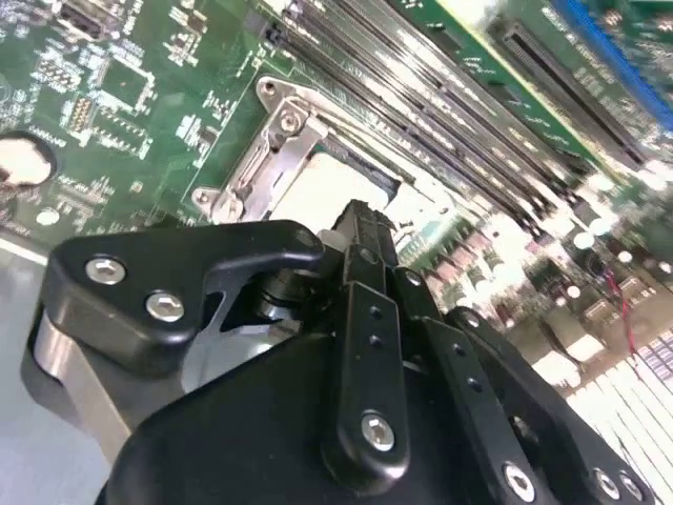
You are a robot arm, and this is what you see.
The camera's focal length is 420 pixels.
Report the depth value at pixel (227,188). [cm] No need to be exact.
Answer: around 18 centimeters
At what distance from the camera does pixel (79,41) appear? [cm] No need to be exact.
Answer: around 15 centimeters
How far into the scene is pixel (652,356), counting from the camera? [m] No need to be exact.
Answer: around 0.20 meters
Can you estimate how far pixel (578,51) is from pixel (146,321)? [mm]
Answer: around 178 millimeters
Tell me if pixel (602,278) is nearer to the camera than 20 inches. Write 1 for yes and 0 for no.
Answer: 1
